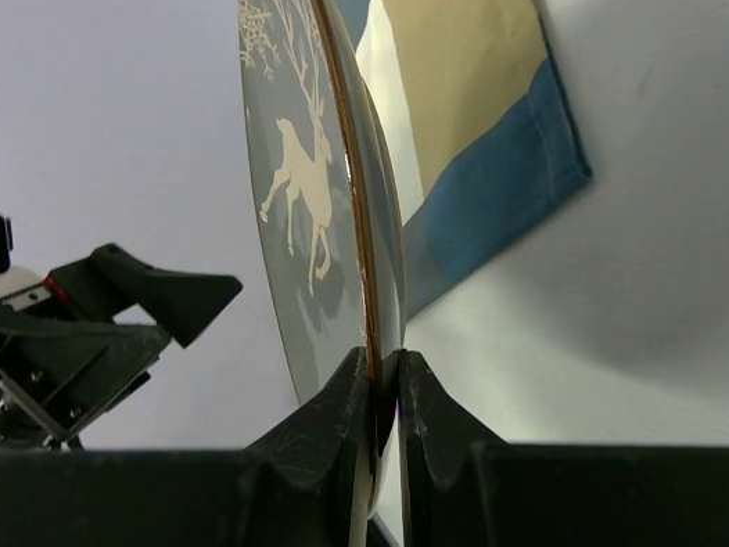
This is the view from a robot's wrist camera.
camera-nearest of the surface at x=581, y=396 and the surface at x=147, y=43 - the surface at x=581, y=396
the surface at x=387, y=384 camera depth - 12.8 cm
deeper object, the surface at x=531, y=125 vs the surface at x=606, y=269 - the surface at x=531, y=125
how much farther the surface at x=71, y=165 is than the surface at x=208, y=301 - 31.9 cm
3D distance between the surface at x=147, y=43 and the surface at x=387, y=384 - 74.7 cm
